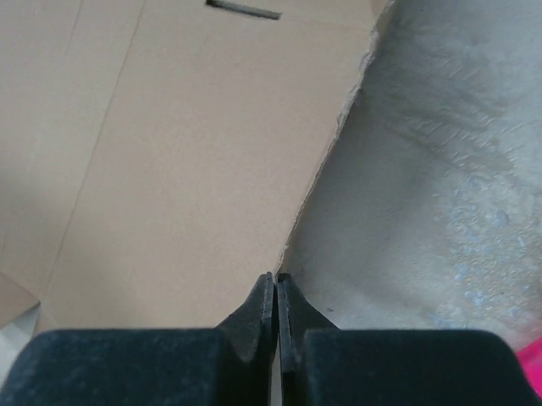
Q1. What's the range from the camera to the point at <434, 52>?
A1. 18.8cm.

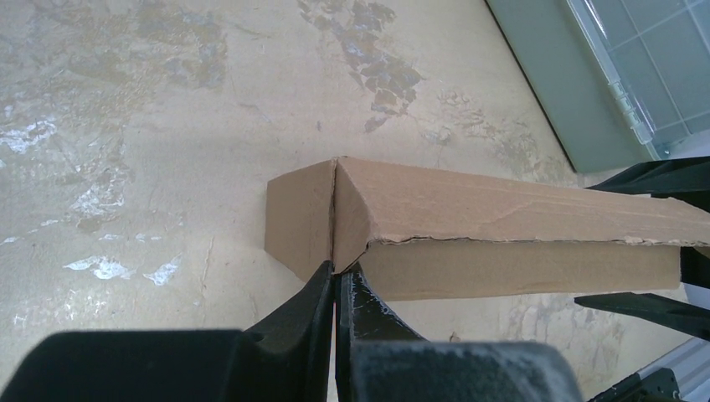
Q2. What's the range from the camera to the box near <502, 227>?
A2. 13.8cm.

